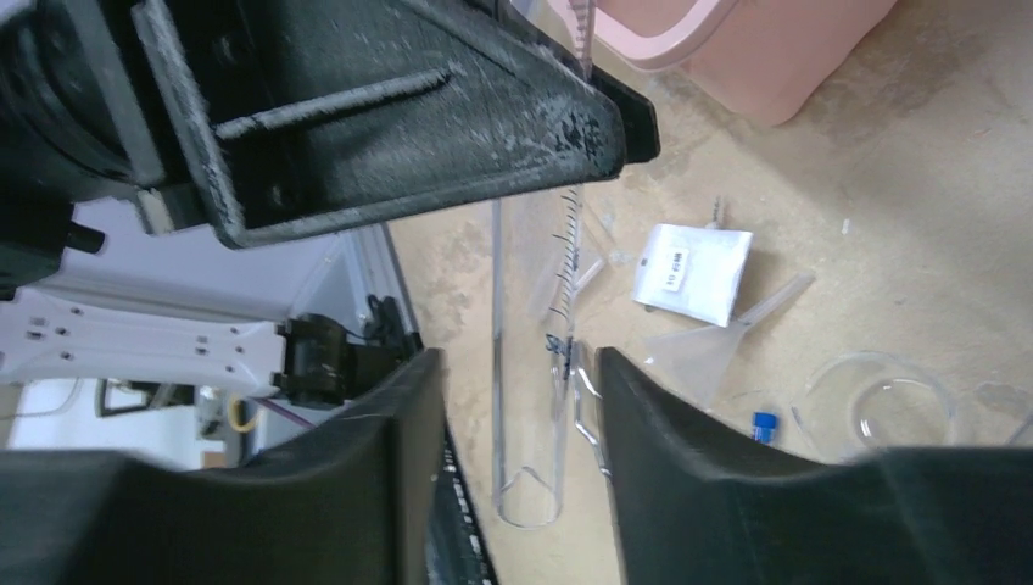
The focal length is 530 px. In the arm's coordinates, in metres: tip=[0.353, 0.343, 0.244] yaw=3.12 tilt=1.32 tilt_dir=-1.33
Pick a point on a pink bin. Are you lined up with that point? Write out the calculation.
Pink bin: pixel (758, 49)
Going straight down, the gripper lands at: (805, 412)
Gap right in the image ≈ 0.037 m, after correcting for the viewing angle (in raw pixels, the point is left of the landing spot)
Gap up in the image ≈ 0.168 m
Image right, in the arm's axes = (cos(yaw), sin(yaw)) = (cos(3.12), sin(3.12)) = (-1.000, 0.022)
Image up, in the arm's axes = (-sin(yaw), cos(yaw)) = (-0.022, -1.000)
Move = gap right × image right + gap up × image up = 0.037 × (-1.000, 0.022) + 0.168 × (-0.022, -1.000) = (-0.041, -0.167) m
Target = tip + move = (0.353, 0.343) + (-0.041, -0.167) = (0.312, 0.176) m
Length of the move = √((-0.041)² + (-0.167)²) = 0.172 m
Lined up (within 0.02 m)? 0.172 ≥ 0.02, so no
